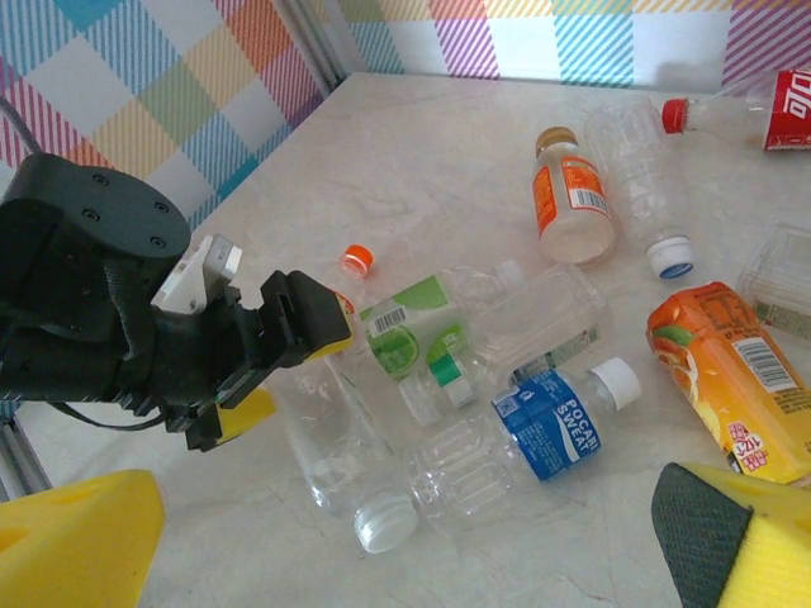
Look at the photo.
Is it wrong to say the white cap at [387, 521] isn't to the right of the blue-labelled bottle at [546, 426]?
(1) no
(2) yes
1
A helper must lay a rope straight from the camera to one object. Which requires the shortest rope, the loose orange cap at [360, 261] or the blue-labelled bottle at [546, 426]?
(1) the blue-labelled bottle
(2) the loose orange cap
1
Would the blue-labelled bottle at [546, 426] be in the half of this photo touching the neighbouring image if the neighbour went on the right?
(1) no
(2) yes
2
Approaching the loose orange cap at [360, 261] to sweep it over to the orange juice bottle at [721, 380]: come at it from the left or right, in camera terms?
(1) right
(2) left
2
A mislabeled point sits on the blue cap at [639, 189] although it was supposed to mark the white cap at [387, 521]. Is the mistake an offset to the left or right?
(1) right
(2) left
1
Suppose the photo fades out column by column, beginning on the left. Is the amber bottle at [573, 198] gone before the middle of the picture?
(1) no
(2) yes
1
